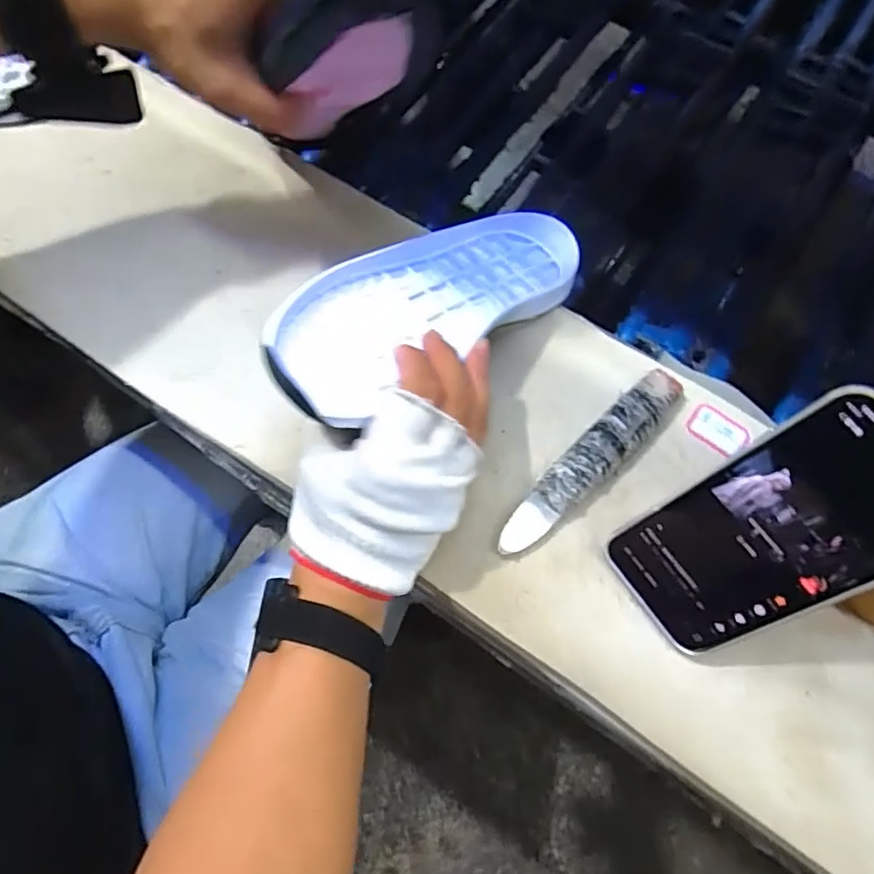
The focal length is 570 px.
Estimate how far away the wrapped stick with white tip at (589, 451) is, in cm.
37.2
